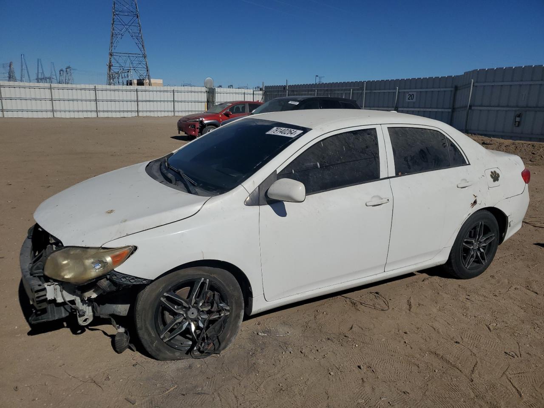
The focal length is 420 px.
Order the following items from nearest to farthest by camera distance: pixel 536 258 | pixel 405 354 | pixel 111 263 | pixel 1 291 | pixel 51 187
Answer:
pixel 111 263 < pixel 405 354 < pixel 1 291 < pixel 536 258 < pixel 51 187

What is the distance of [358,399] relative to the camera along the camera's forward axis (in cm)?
272

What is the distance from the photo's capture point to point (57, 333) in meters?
3.33

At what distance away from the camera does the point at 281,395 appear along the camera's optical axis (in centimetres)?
274

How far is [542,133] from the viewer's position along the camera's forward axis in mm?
15031

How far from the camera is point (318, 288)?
136 inches

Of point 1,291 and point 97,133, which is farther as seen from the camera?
point 97,133

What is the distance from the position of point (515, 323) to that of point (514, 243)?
2.27 metres

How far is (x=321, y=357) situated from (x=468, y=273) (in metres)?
2.19

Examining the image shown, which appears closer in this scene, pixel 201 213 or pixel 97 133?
pixel 201 213

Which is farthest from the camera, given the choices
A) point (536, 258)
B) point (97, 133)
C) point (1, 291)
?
point (97, 133)

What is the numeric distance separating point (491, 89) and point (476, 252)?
47.3ft

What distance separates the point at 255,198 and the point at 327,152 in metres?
0.80

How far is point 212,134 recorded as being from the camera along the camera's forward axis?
13.7ft

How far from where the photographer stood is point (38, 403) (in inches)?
102

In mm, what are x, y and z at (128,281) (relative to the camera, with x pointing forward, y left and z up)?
(2664, 913, -490)

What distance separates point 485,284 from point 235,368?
9.43 ft

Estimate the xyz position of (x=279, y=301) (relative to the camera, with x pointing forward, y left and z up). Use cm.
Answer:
(328, -5, -76)

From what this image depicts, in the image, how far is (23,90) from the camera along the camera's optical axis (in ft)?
97.5

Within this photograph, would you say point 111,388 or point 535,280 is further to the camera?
point 535,280

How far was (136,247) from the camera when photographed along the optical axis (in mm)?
2674

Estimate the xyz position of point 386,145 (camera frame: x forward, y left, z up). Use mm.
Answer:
(3715, -1010, 521)

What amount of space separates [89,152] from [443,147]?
11.4m
